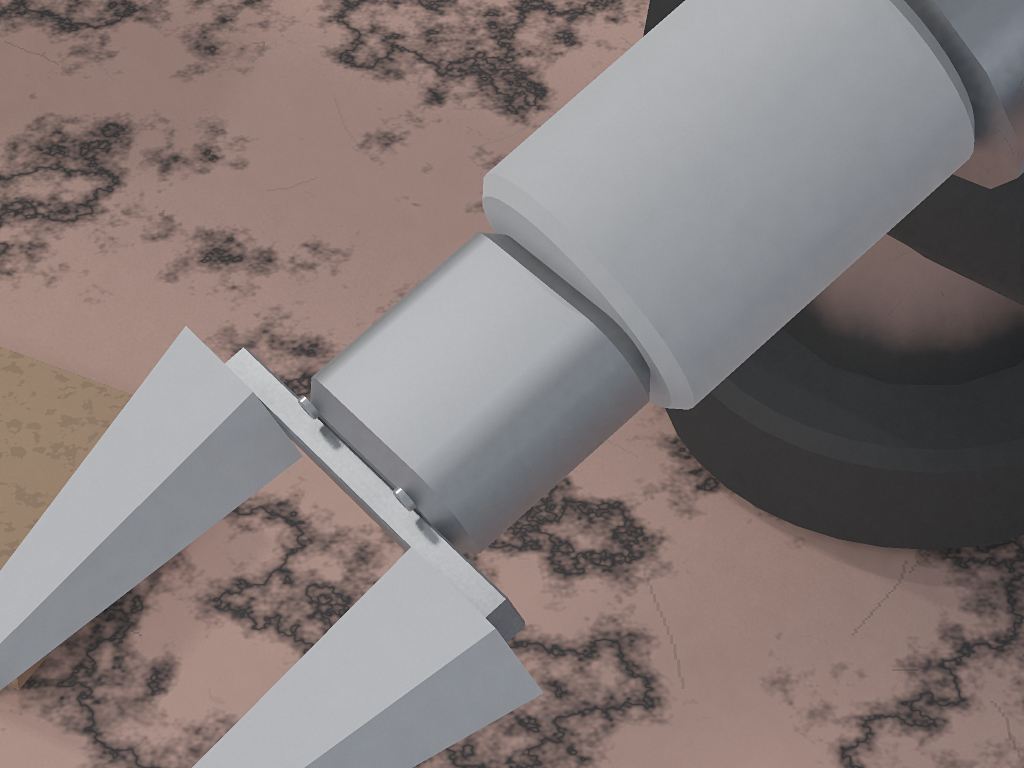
the surface at (1023,411) to the surface at (889,435) dist ... 35 mm
camera-to-surface at (706,357) distance ... 528 mm
camera depth of the surface at (922,142) ... 533 mm
